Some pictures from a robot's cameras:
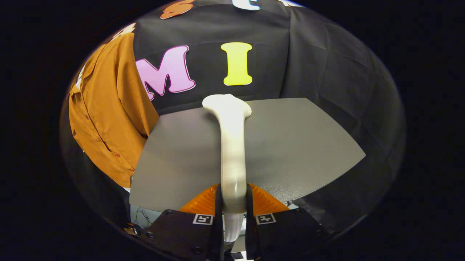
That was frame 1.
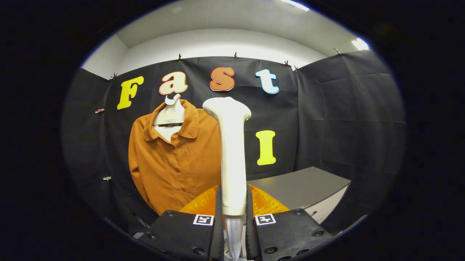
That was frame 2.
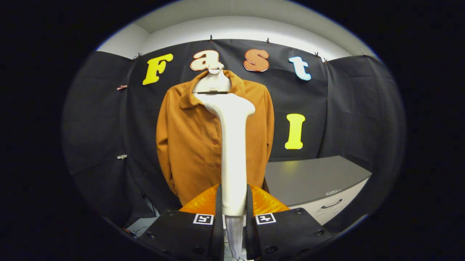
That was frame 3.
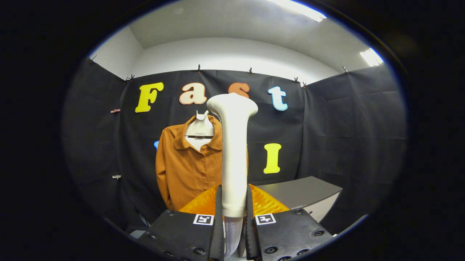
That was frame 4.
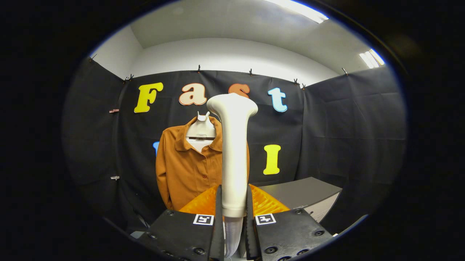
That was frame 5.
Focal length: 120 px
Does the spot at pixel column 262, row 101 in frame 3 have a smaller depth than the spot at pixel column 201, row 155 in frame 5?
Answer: yes
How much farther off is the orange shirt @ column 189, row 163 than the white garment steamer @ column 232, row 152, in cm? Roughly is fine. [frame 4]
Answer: 36
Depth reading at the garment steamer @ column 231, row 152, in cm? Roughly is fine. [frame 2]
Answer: 13
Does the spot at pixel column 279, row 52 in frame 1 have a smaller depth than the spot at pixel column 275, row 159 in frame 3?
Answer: yes
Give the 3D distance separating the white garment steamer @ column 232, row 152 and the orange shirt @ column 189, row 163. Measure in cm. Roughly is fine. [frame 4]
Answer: 43
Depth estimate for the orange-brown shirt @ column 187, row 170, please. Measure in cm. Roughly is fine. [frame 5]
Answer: 47
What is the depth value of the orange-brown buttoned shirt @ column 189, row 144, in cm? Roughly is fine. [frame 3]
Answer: 40
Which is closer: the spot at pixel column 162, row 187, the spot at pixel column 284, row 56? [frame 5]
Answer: spot at pixel column 162, row 187
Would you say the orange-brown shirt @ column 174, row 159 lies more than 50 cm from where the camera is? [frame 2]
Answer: no
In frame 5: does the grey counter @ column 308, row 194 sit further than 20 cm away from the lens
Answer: yes
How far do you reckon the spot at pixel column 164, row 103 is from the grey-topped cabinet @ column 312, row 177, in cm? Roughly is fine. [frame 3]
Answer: 67
